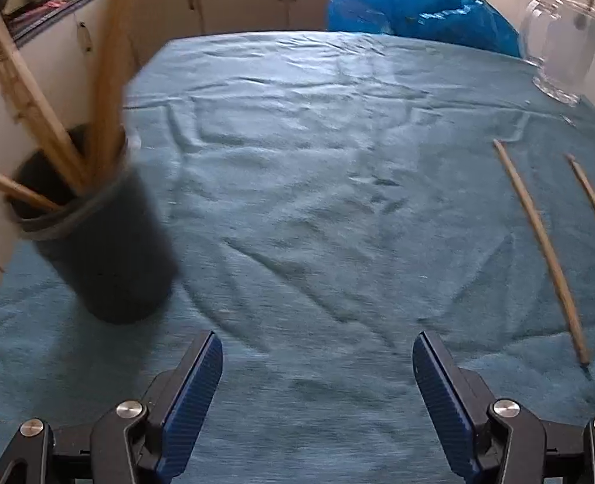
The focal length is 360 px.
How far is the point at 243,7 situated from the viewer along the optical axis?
1.24 meters

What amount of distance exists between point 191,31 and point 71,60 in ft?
1.84

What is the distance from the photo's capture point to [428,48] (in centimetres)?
47.4

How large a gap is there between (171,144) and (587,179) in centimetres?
43.0

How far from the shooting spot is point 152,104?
0.38 metres

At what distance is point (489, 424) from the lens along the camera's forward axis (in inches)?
2.63

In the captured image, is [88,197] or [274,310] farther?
[274,310]

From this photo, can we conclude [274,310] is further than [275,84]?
No

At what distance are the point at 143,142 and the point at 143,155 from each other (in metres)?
0.02

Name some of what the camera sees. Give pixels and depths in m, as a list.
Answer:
- dark cup [99, 250]: 0.158 m

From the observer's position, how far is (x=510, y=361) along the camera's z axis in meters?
0.18

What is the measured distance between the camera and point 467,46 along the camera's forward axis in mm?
537

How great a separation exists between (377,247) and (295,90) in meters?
0.23

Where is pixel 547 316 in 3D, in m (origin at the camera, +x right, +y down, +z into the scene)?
(0.170, 0.051, 0.199)

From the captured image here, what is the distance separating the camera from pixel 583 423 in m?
0.15

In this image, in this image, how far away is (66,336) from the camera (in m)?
0.20

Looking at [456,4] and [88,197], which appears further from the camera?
[456,4]

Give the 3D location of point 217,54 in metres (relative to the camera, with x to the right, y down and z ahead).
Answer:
(-0.119, -0.270, 0.462)
